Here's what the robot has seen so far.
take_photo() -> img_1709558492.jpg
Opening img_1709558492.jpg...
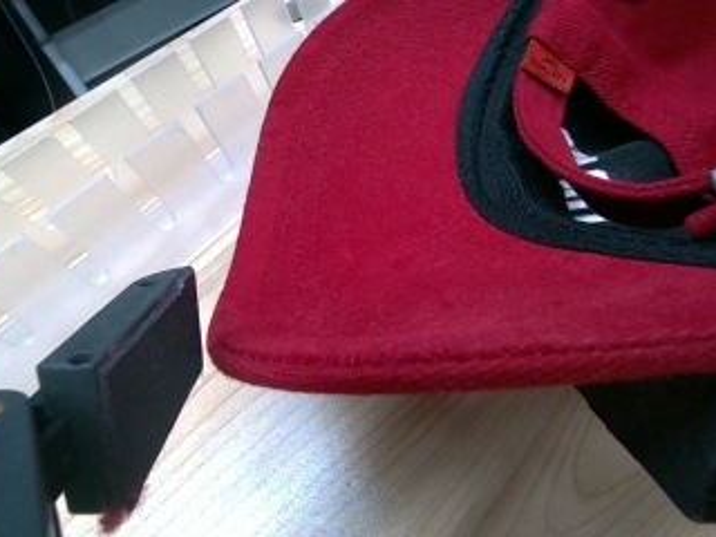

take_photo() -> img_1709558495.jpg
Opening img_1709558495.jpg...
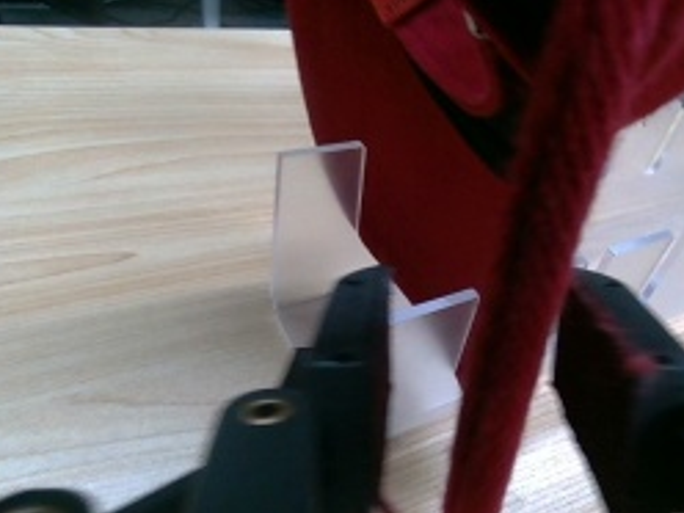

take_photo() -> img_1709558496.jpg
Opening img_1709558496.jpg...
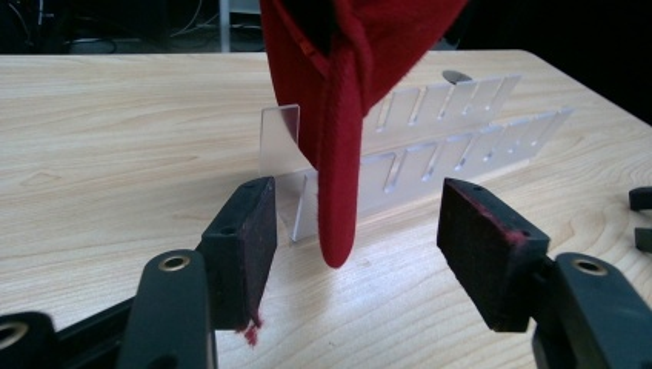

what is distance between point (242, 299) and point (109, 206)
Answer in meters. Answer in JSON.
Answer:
{"estimate_m": 0.21}
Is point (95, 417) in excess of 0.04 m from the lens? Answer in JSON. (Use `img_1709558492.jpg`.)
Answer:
{"estimate": true}
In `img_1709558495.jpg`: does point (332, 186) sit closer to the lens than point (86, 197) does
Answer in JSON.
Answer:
{"estimate": true}
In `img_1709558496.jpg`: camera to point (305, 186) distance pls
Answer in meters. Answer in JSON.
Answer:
{"estimate_m": 0.21}
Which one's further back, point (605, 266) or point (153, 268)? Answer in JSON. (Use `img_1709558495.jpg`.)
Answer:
{"estimate": "point (153, 268)"}
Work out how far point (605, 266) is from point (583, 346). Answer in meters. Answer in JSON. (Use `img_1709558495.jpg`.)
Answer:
{"estimate_m": 0.10}
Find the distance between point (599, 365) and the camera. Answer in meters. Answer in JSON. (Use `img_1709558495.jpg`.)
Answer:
{"estimate_m": 0.08}
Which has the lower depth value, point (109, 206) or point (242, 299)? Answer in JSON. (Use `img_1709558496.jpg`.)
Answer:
{"estimate": "point (242, 299)"}
